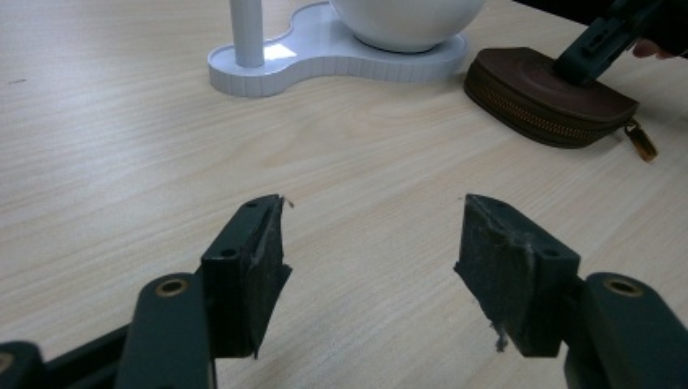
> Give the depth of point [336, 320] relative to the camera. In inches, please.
5.0 in from the camera.
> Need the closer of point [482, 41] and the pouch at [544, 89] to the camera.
It's the pouch at [544, 89].
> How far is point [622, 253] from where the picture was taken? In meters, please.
Depth: 0.168 m.
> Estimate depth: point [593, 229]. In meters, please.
I'd say 0.178 m.
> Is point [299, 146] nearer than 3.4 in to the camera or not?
No
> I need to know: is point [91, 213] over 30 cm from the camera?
No
